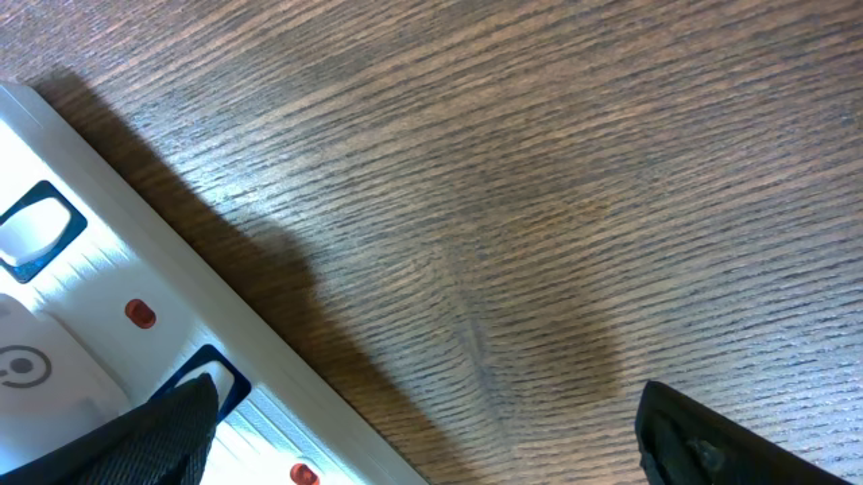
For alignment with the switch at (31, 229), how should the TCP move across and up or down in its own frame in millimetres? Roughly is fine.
94mm left; 31mm up.
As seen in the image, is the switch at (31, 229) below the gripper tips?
No.
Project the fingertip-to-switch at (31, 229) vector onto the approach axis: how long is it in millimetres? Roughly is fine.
22mm.
